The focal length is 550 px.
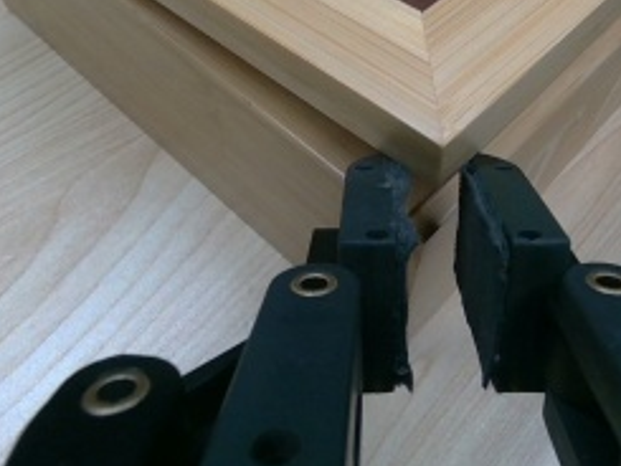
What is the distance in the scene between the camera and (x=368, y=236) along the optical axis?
8.1 cm

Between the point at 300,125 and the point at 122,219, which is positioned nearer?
the point at 300,125

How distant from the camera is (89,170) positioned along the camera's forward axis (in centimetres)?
21.3

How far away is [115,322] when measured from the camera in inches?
7.19

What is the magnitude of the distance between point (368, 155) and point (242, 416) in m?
0.061

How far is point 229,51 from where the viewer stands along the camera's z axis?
131 mm

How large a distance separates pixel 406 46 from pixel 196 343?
114 millimetres

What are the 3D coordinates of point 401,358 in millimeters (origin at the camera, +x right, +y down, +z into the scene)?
(14, 20, 86)

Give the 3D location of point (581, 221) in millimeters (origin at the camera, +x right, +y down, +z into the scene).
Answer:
(99, -4, 189)

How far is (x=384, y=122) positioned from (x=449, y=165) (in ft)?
0.047

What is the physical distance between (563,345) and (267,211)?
111 mm

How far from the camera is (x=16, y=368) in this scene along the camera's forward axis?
17.8 cm

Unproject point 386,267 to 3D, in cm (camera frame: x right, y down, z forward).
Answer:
(1.1, 0.5, 7.9)

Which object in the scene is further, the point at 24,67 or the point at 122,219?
the point at 24,67

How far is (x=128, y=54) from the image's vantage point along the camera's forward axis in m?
0.177

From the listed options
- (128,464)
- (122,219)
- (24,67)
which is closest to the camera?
(128,464)

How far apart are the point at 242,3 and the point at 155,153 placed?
0.368ft

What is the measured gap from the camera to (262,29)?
107 millimetres

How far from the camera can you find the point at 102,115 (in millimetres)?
226

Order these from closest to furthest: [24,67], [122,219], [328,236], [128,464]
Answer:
[128,464] → [328,236] → [122,219] → [24,67]

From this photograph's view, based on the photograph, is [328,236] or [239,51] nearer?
[328,236]

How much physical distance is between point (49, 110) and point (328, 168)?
0.533ft

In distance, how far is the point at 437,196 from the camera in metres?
0.103
